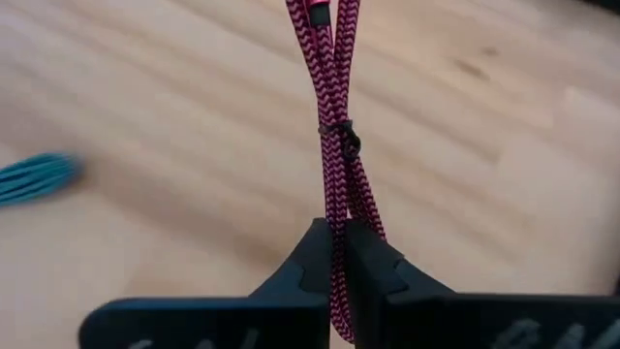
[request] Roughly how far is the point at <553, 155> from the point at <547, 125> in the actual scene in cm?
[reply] 2.1 centimeters.
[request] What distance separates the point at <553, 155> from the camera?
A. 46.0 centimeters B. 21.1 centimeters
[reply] B. 21.1 centimeters
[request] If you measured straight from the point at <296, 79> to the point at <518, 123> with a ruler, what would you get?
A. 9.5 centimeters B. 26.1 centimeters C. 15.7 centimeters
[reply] C. 15.7 centimeters
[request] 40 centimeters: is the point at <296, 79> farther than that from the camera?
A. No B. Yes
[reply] A. No
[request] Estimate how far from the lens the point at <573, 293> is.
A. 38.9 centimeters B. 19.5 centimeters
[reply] B. 19.5 centimeters
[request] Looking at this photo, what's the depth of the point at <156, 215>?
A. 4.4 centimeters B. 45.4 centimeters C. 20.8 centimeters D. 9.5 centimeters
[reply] C. 20.8 centimeters
